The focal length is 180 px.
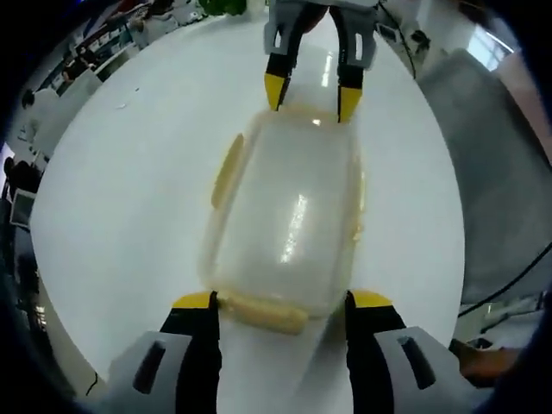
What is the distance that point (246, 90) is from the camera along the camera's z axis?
0.657 feet

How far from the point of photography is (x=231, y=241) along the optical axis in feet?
0.433

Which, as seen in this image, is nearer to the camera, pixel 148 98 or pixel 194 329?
pixel 194 329

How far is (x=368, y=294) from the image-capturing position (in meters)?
0.094

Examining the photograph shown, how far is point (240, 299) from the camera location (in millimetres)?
110

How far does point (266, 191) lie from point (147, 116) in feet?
0.766

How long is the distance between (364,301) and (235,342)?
95 millimetres

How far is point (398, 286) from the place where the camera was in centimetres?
11.8

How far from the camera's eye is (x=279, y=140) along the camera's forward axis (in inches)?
6.49

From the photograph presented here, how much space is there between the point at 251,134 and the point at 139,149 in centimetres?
15.0

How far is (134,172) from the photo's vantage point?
6.24 inches

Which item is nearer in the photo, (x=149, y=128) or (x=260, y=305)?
(x=260, y=305)

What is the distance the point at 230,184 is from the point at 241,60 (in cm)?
25.9

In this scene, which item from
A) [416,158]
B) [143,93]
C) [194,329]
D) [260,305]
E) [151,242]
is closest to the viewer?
[194,329]

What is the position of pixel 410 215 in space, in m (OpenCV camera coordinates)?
(0.120, 0.007, 0.141)

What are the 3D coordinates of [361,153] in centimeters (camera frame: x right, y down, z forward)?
(7.9, -5.3, 16.3)

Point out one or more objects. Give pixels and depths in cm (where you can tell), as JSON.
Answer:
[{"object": "white round table", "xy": [129, 216], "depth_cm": 14.0}, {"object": "clear plastic container", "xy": [289, 216]}, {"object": "dark cable", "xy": [507, 286]}]

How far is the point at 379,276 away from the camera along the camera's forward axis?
122mm
